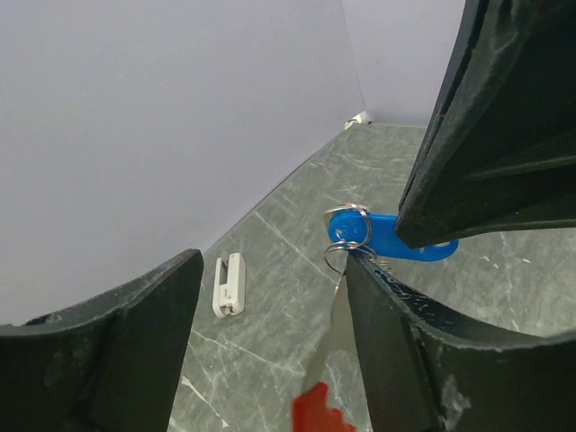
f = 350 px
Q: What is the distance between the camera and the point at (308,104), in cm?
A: I'd estimate 71.8 centimetres.
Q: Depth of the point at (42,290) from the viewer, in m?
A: About 0.475 metres.
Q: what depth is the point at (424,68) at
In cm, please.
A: Around 66.9 centimetres.
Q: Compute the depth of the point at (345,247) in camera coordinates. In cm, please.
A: The depth is 14.1 centimetres.
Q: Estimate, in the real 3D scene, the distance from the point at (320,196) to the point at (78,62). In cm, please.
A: Just about 40.3 centimetres.
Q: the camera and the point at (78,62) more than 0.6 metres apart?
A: no
